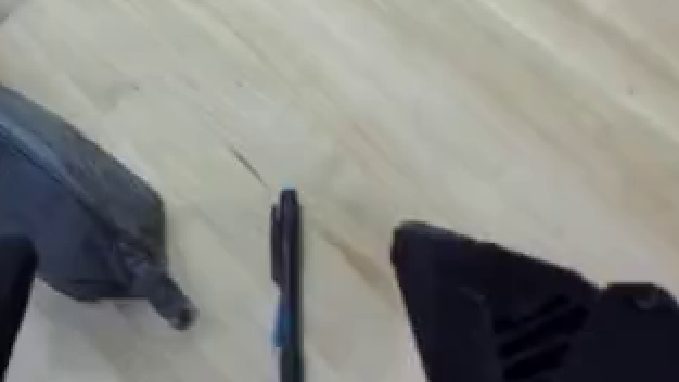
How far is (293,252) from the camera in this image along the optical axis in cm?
44.9

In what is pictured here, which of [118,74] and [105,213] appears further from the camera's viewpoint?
[118,74]

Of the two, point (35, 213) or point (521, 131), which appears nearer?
point (35, 213)

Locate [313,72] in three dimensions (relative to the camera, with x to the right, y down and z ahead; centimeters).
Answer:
(-1.7, -7.6, 51.0)

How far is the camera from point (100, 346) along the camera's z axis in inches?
17.10

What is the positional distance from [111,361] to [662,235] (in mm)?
307

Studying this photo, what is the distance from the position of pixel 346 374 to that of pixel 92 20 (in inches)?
11.71

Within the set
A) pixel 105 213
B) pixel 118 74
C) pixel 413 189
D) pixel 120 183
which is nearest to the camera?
pixel 105 213

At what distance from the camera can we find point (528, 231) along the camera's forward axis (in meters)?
0.462

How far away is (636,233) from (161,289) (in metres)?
0.259

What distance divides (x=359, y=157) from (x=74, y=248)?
0.176m

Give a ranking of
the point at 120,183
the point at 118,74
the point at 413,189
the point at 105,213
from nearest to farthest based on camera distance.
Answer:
the point at 105,213 → the point at 120,183 → the point at 413,189 → the point at 118,74

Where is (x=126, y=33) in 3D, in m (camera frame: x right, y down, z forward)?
(-0.145, -0.108, 0.528)

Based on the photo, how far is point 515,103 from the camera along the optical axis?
0.497m

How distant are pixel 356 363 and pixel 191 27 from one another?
25.0 cm

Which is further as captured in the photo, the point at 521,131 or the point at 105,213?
the point at 521,131

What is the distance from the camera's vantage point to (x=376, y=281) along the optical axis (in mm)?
450

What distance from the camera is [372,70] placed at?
1.671 ft

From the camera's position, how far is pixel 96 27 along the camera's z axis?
0.531 m

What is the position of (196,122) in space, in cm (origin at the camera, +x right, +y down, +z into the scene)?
(-9.1, -4.3, 49.6)

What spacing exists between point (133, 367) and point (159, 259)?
0.062m

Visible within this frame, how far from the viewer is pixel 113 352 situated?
43.2cm

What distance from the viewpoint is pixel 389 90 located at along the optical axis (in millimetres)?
503
